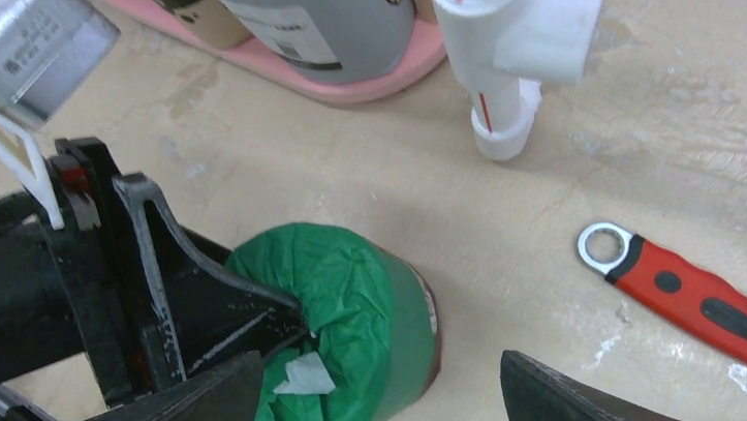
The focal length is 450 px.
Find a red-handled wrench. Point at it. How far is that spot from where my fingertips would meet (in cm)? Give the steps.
Where the fingertips would meet: at (378, 355), depth ≈ 14.6 cm
Red-handled wrench: at (698, 307), depth ≈ 25.3 cm
Ahead = object depth − fingertip depth = 25.3 − 14.6 = 10.7 cm
Right of the fingertips ≈ 18.1 cm
Down from the fingertips ≈ 0.0 cm
Total distance = √(ahead² + right² + down²) = √(10.7² + 18.1² + 0.0²) = 21.0 cm
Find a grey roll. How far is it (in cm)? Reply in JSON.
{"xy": [301, 23], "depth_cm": 25.1}
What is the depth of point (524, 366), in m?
0.123
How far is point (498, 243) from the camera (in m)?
0.305
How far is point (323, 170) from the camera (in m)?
0.351
